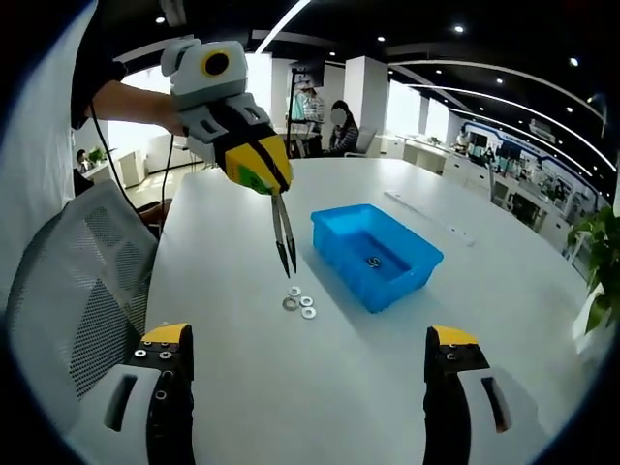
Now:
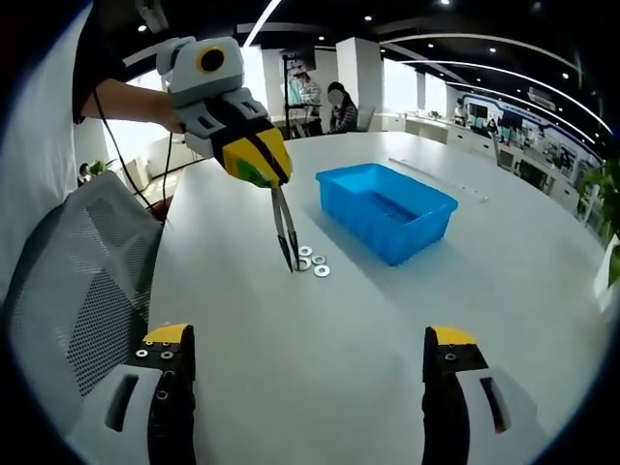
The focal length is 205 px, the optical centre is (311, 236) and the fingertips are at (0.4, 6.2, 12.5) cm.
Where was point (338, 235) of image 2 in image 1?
[326, 278]
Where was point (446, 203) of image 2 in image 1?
[431, 256]
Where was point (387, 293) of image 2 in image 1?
[367, 339]
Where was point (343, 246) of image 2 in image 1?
[330, 290]
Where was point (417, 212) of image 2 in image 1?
[403, 258]
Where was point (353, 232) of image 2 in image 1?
[340, 276]
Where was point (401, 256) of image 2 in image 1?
[382, 305]
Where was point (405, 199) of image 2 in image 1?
[393, 243]
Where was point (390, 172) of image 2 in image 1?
[383, 215]
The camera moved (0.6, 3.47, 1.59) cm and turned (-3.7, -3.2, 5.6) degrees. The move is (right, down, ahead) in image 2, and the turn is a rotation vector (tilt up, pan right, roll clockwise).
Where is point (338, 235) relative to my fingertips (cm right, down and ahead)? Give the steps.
Same point in image 1: (326, 278)
Lens distortion: small
With the camera's turn undone = (326, 278) rotated by (3.7, 3.2, -5.6) degrees = (341, 262)
Disparity in y = 262 − 235 = 27 px
Pixels from centre = 262 − 236 = 26 px
Depth = (focal length × move down − pixels from centre × move ahead) ÷ disparity = (205 × 3.47 − 26 × 1.59) ÷ 27 = (711.35 − 41.34) ÷ 27 = 670.01 ÷ 27 = 24.8 cm
Right of the camera = (x − centre x) × depth ÷ focal length = (338 − 311) × 24.8 ÷ 205 = 3.3 cm
Down from the camera = (y − centre y) × depth ÷ focal length = (235 − 236) × 24.8 ÷ 205 = -0.1 cm
Offset = (right, down, depth) − fingertips = (3.3, -0.1, 24.8) − (0.4, 6.2, 12.5) = (2.9, -6.3, 12.3) cm
Between the fingers? no
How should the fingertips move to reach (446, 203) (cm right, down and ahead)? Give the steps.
Same point in image 1: (431, 256)
Lens distortion: too large to triangulate
Depth by eye ≈ 21.8 cm
Right of the camera ≈ 17.2 cm
Down from the camera ≈ -4.2 cm
Offset = (right, down, depth) − fingertips = (17.2, -4.2, 21.8) − (0.4, 6.2, 12.5) = (16.8, -10.4, 9.3) cm
Between the fingers? no
